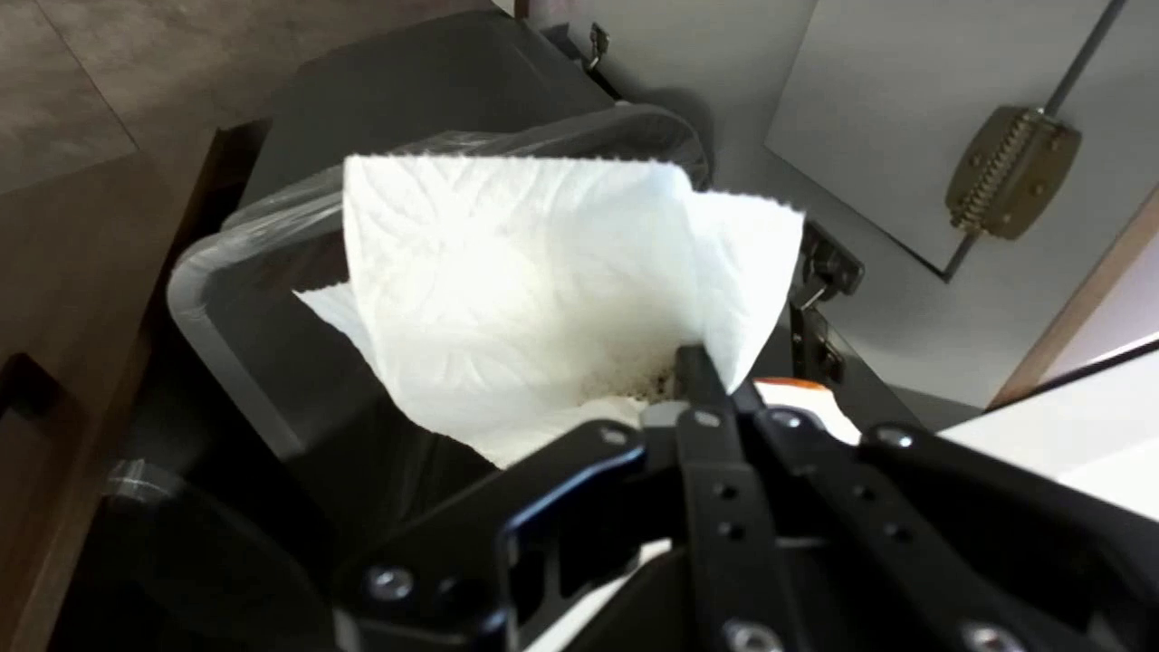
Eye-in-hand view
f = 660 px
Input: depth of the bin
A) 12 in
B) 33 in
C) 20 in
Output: C
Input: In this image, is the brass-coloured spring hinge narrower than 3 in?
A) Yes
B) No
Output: A
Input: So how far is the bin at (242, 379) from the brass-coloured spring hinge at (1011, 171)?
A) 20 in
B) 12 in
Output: A
